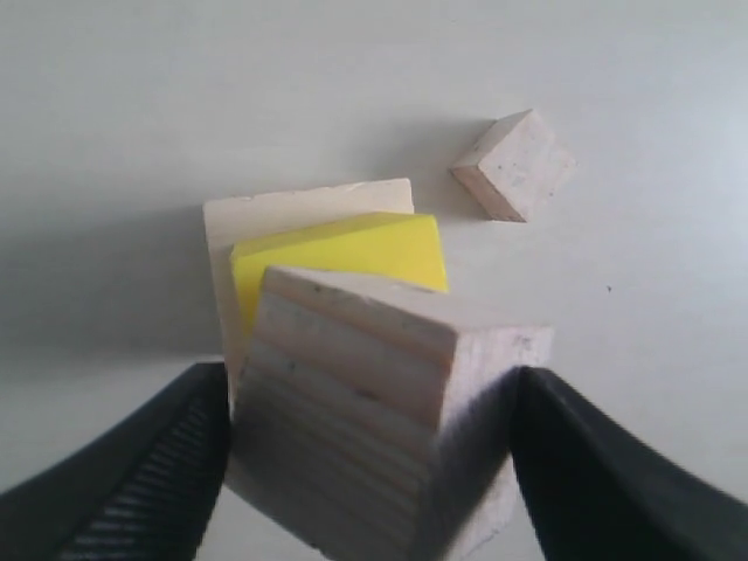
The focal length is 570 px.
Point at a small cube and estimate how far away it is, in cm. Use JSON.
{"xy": [516, 168], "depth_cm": 27.5}
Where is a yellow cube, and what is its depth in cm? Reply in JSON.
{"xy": [390, 244], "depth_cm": 16.5}
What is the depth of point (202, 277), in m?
0.289
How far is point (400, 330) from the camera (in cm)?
9.8
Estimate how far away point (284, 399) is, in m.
0.110
